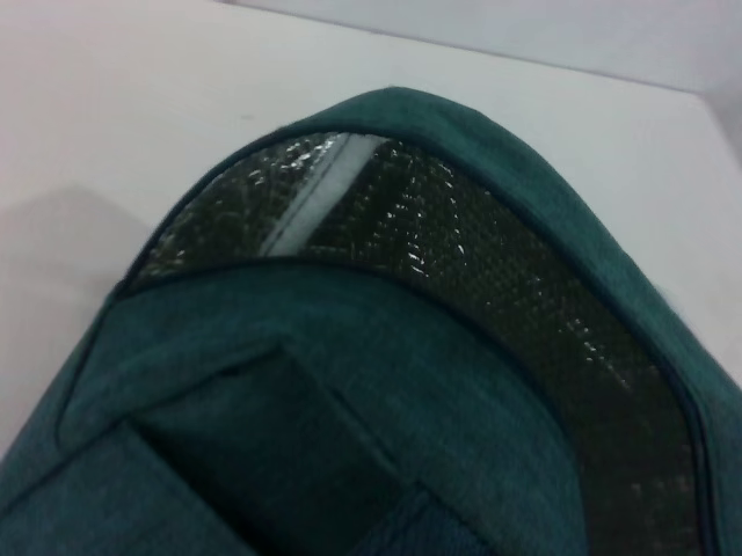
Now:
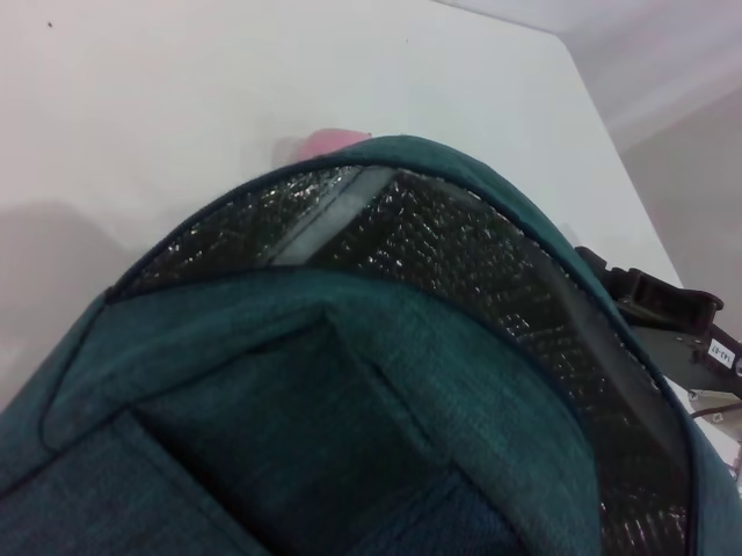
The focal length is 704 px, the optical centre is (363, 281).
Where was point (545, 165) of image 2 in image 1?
[693, 225]
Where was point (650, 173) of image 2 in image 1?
out of view
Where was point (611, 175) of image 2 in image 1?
out of view
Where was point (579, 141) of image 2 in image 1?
[728, 201]
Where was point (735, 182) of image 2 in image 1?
out of view
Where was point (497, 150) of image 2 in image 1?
[644, 211]
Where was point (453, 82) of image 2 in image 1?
[598, 147]
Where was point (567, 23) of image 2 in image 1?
[712, 84]
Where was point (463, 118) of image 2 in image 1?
[608, 182]
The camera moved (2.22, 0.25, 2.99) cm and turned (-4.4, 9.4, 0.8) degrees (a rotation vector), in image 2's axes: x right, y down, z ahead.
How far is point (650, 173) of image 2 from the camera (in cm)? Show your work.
Match in image 1: out of view, so can't triangulate
Depth ~ 148.4 cm
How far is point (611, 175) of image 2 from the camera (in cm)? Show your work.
Match in image 1: out of view, so can't triangulate
Depth ~ 77.7 cm
